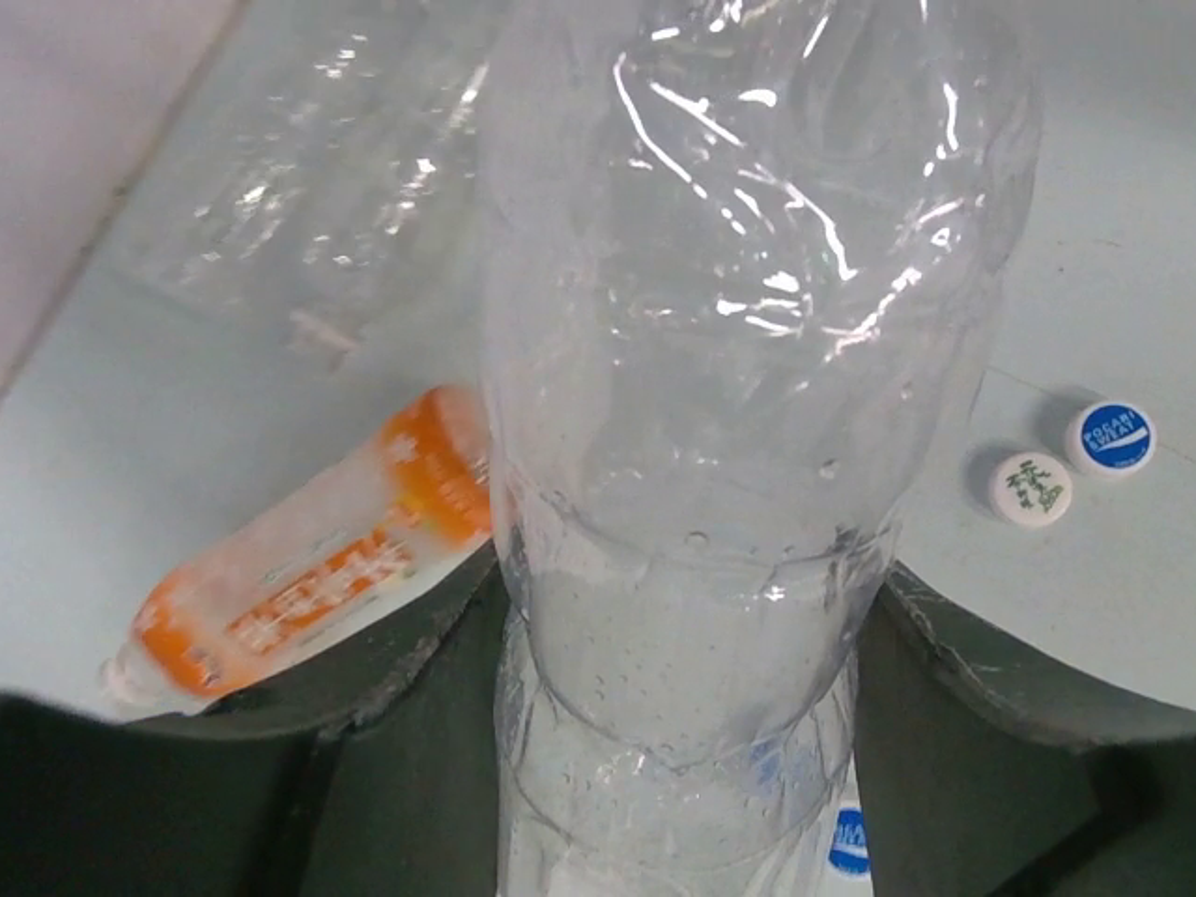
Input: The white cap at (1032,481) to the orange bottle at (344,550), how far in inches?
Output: It's about 10.8in.
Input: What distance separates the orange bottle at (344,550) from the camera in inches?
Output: The camera is 12.7in from the orange bottle at (344,550).
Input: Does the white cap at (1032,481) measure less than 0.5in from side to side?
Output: no
